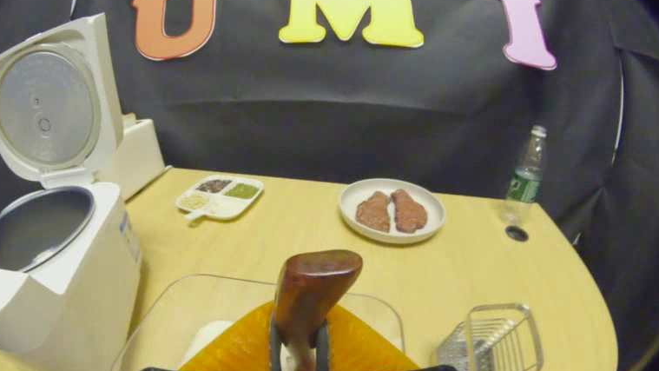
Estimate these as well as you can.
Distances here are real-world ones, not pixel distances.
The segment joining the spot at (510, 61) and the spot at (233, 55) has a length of 29.1 inches.
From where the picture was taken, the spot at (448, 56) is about 23.3 inches away.
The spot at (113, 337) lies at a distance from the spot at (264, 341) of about 9.2 inches.
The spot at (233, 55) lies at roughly 24.5 inches from the camera.
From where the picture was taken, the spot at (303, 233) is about 18.3 inches away.
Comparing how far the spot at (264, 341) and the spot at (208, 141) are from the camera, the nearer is the spot at (264, 341).
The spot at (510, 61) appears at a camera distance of 22.1 inches.
